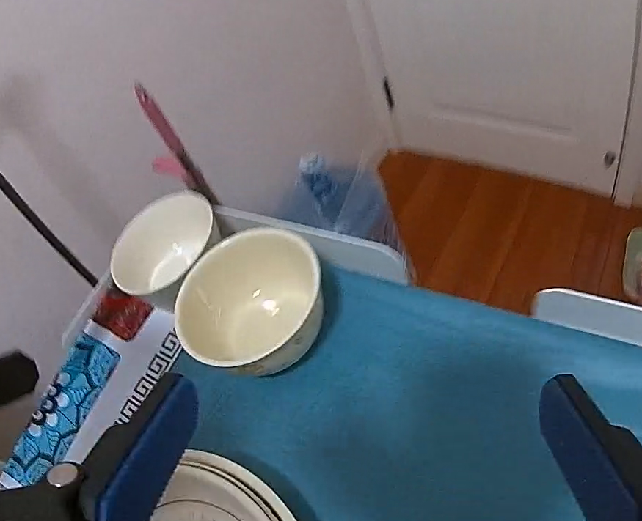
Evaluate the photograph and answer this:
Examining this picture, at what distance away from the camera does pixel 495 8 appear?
0.868m

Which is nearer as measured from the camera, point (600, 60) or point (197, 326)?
point (197, 326)

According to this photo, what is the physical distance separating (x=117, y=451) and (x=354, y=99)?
1.245 m

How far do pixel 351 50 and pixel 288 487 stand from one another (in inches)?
44.91

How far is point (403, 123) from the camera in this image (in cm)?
133.2

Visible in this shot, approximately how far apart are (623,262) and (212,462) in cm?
106.7

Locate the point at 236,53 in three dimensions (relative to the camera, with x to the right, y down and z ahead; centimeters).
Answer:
(-18.2, -42.8, 85.4)

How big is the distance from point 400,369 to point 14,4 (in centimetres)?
71.6

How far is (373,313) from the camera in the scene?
1.009 ft

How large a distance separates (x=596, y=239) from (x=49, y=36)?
4.118 feet

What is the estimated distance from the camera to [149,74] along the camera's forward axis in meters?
0.720

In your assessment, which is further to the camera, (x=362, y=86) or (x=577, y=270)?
(x=362, y=86)

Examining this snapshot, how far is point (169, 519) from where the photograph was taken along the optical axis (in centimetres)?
25.1

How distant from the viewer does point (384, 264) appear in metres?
0.320

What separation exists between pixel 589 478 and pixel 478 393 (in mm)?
189

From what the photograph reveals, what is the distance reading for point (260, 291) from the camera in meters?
0.344

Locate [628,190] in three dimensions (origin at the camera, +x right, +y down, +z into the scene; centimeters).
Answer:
(85.0, -19.7, 103.1)

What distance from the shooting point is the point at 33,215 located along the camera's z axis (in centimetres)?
46.6

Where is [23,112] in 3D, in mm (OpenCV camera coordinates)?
(-467, -225, 561)

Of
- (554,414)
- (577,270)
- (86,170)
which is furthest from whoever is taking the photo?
(577,270)

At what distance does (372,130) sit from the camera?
52.38 inches

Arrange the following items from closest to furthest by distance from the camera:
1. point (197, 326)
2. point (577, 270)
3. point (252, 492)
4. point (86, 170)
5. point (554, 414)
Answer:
1. point (554, 414)
2. point (252, 492)
3. point (197, 326)
4. point (86, 170)
5. point (577, 270)

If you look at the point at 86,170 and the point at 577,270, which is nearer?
the point at 86,170
